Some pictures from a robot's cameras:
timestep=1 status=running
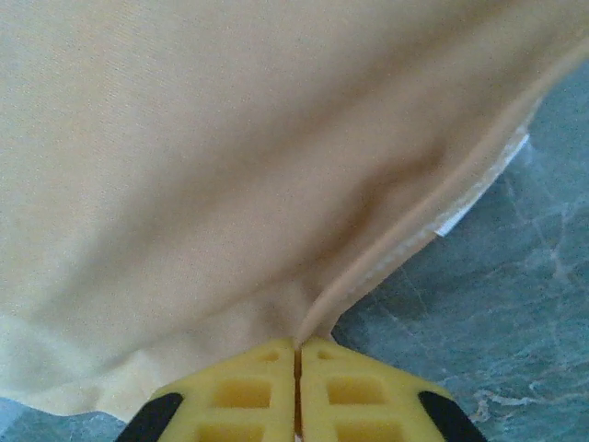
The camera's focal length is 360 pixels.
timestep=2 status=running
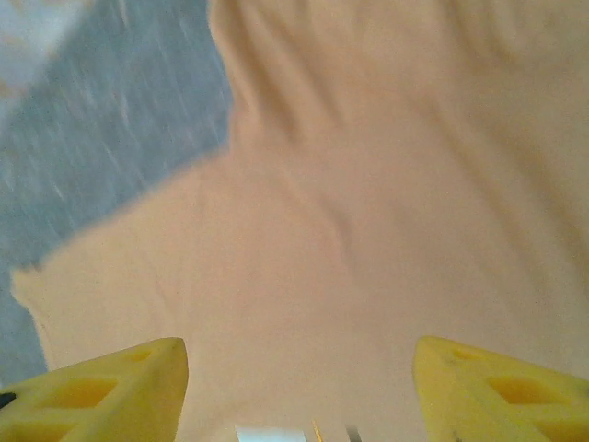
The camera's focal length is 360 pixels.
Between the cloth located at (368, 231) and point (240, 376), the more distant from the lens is point (240, 376).
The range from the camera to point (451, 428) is 7.1 centimeters.
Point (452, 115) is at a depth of 14.3 centimeters.
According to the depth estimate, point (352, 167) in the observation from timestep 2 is 17.1 centimeters from the camera.
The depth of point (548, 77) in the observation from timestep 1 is 7.0 centimeters.
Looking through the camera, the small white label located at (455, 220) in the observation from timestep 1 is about 8.5 centimeters away.
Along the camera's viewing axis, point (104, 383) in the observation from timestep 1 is 13.7 centimeters out.
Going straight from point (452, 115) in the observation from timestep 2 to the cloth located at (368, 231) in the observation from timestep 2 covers 6.2 centimeters.
